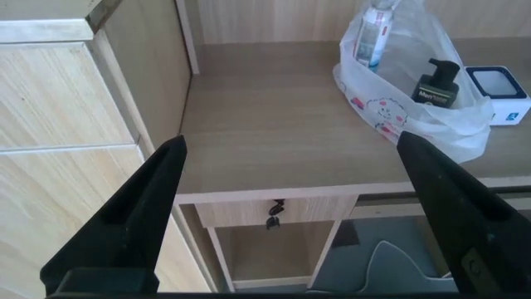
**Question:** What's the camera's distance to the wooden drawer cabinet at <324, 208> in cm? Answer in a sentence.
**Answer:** The wooden drawer cabinet at <324, 208> sits 50.4 centimetres from the camera.

